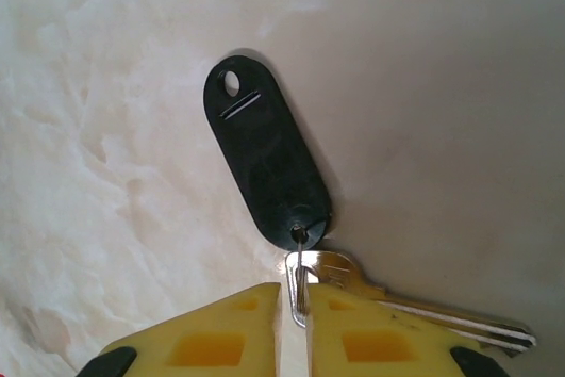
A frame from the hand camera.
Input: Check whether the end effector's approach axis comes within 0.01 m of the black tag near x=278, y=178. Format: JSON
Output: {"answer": false}
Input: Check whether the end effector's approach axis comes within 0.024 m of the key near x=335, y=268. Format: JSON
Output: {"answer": true}
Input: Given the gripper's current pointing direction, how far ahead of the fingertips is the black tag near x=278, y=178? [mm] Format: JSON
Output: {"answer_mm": 16}
